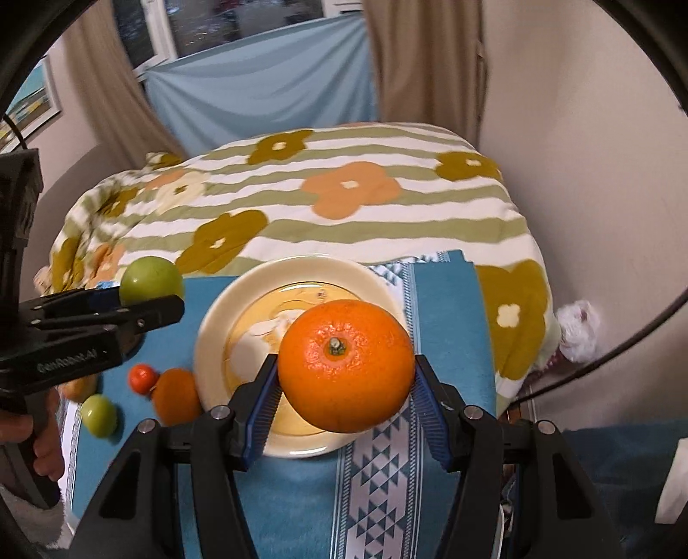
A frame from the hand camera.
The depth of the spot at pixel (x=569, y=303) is 0.56 m.
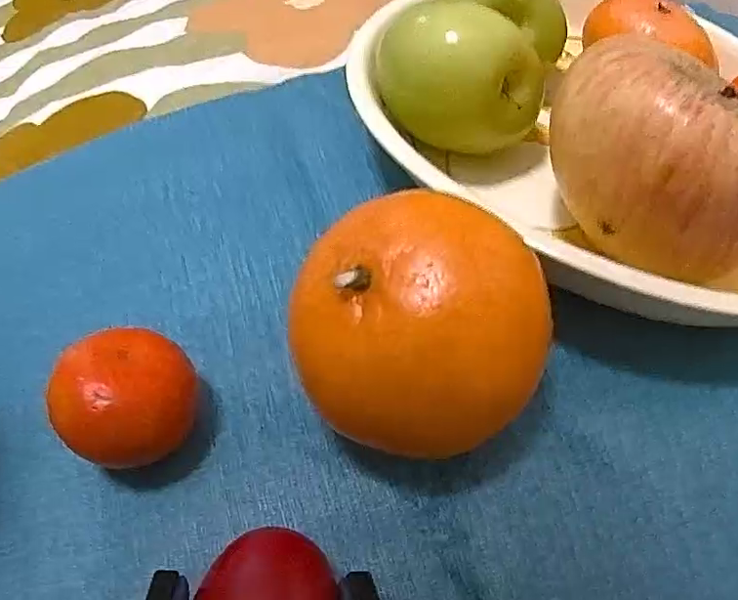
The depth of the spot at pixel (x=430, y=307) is 0.12 m.
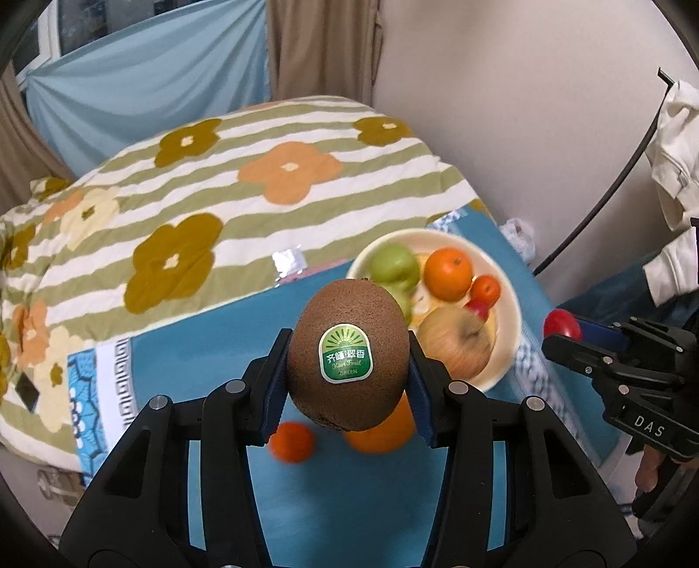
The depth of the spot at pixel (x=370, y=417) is 0.09 m.
